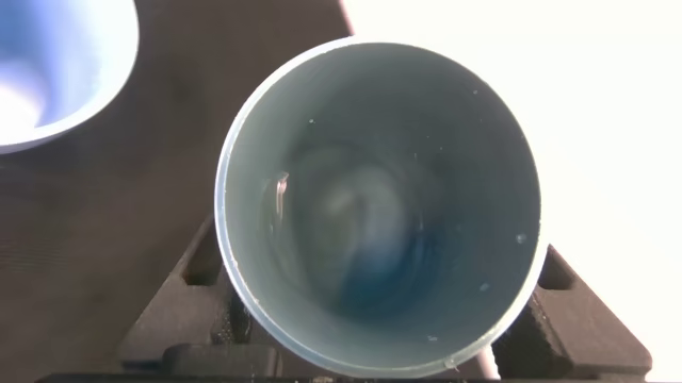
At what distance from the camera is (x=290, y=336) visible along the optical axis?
0.206 feet

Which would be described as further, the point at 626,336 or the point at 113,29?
the point at 113,29

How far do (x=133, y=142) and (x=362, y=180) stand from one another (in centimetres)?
14.0

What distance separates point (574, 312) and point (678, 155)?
0.429m

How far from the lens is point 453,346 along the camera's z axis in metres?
0.069

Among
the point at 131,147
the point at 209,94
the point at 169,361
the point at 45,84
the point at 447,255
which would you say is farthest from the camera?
the point at 209,94

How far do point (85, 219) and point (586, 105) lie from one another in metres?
0.444

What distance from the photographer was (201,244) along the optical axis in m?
0.090

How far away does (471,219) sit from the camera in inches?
3.86

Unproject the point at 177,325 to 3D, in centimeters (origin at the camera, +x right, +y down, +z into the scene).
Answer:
(-3.3, 2.7, 7.0)

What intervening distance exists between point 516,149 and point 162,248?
0.641 feet

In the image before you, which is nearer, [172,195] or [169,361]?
[169,361]

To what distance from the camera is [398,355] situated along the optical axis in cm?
7.1

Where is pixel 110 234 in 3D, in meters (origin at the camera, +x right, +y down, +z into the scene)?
(-0.123, 0.021, 0.185)

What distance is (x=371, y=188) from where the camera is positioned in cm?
13.5

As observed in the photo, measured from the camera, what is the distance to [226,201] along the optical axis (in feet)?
0.224

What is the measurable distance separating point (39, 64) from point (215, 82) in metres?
0.091

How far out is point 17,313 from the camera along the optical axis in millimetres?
158

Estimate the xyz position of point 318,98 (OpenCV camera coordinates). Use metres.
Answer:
(-0.005, -0.025, 0.090)

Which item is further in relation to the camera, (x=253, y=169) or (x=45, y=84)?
(x=45, y=84)

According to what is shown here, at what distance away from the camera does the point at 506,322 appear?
0.220 ft

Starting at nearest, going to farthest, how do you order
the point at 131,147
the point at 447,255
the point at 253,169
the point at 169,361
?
1. the point at 169,361
2. the point at 253,169
3. the point at 447,255
4. the point at 131,147

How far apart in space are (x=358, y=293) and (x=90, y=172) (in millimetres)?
154
